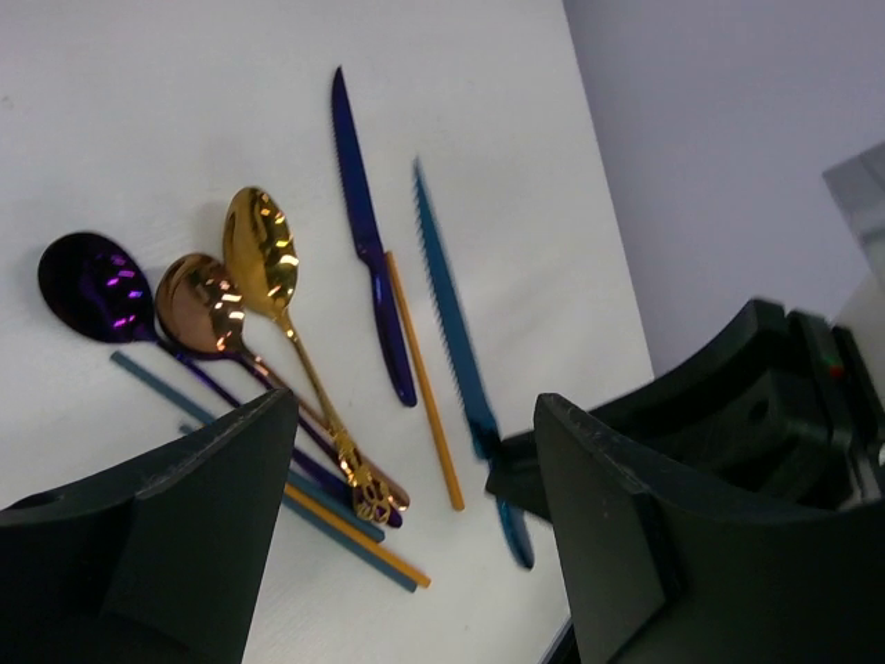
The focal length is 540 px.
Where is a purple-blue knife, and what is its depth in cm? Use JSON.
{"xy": [367, 241], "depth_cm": 33.1}
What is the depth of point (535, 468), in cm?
20.7
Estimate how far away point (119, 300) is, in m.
0.217
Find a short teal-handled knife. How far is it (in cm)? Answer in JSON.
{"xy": [477, 411], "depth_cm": 20.5}
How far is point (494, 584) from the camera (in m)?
0.409
